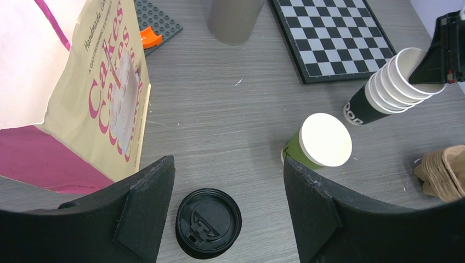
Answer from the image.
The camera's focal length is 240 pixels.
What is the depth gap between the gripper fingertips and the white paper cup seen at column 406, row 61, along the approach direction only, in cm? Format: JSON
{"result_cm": 27.1}

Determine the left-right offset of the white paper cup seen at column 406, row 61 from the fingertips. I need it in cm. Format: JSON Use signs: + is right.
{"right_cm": 30.2}

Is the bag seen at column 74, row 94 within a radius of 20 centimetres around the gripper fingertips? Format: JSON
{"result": true}

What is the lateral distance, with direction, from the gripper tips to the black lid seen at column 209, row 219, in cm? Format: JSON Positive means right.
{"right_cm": -3.1}

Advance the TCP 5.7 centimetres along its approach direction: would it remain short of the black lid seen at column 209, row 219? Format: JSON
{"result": false}

